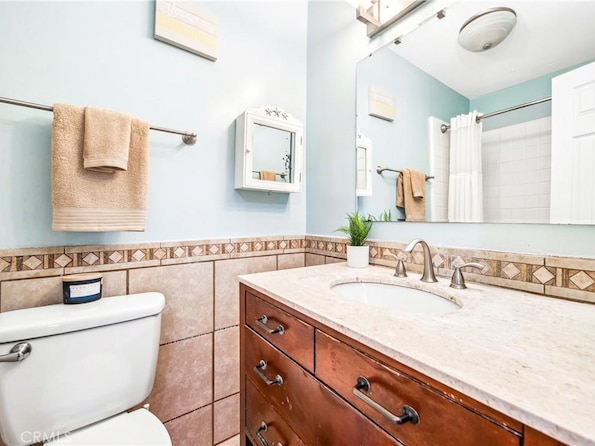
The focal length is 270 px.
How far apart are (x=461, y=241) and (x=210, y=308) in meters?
1.08

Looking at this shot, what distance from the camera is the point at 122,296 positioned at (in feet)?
3.35

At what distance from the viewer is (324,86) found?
1.52 metres

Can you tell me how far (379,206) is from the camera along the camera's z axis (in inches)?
48.0

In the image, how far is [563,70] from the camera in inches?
28.4

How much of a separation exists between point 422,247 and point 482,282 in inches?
8.6

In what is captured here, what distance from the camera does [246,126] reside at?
49.6 inches

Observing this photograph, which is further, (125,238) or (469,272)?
(125,238)

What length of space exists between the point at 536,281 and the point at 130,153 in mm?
1376

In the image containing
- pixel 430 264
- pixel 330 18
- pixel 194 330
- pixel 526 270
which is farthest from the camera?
pixel 330 18

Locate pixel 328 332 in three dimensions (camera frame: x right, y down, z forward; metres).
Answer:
(0.07, 0.25, 0.61)

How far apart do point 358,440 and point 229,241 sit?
968 mm

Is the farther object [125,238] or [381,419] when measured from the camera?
[125,238]

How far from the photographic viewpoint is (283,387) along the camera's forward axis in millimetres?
759

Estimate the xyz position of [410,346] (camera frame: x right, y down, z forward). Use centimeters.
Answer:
(20, 21, 46)

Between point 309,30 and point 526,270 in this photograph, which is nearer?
point 526,270

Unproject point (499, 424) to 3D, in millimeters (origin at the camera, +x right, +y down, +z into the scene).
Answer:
(261, 260, 341)

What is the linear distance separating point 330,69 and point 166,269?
1.32 meters

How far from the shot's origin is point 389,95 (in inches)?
47.2

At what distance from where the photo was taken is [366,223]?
4.08 feet

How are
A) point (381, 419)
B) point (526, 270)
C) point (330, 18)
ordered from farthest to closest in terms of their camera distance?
1. point (330, 18)
2. point (526, 270)
3. point (381, 419)

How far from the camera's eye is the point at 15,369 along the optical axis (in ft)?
2.48

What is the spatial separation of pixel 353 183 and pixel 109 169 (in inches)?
39.9
